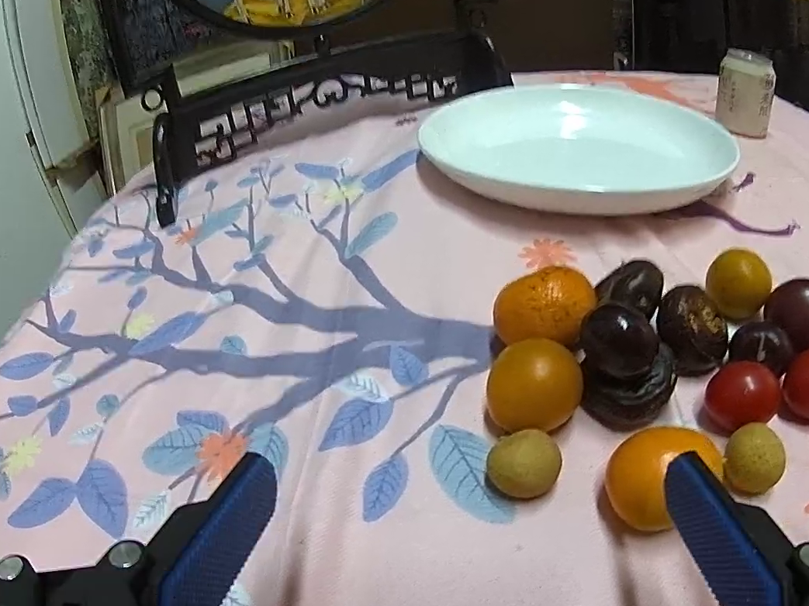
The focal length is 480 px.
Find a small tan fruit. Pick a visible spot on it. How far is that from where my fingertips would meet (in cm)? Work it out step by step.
Where the fingertips would meet: pixel (466, 442), depth ≈ 13.1 cm
Small tan fruit: pixel (526, 462), depth ≈ 15.6 cm
Forward = object depth − fingertip depth = 15.6 − 13.1 = 2.5 cm
Right of the fingertips ≈ 2.0 cm
Down from the fingertips ≈ 1.4 cm
Distance = √(forward² + right² + down²) = √(2.5² + 2.0² + 1.4²) = 3.5 cm
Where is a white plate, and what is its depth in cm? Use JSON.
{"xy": [577, 150], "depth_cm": 38.3}
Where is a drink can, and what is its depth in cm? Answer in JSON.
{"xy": [745, 80], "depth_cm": 39.4}
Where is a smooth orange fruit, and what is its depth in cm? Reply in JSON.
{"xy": [637, 465], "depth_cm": 14.0}
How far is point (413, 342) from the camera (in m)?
0.226
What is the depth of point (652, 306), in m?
0.198
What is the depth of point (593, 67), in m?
1.094
